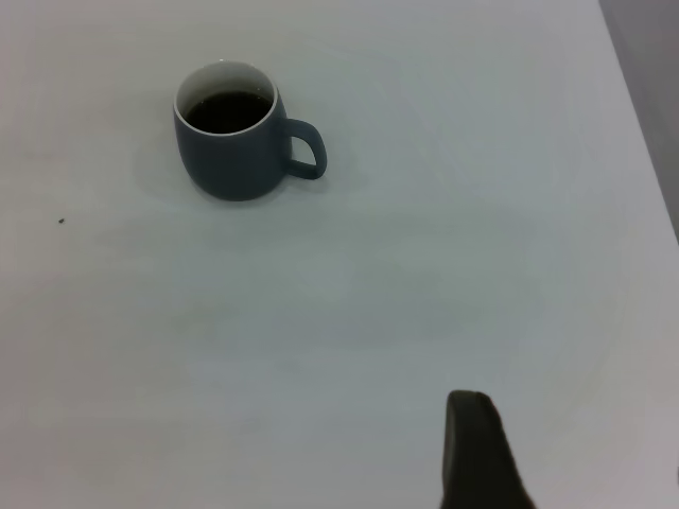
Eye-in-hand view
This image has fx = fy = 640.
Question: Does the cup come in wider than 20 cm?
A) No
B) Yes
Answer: A) No

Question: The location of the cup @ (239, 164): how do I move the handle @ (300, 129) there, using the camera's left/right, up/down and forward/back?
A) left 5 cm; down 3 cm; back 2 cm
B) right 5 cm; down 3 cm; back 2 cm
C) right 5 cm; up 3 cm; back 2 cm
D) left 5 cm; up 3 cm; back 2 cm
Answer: A) left 5 cm; down 3 cm; back 2 cm

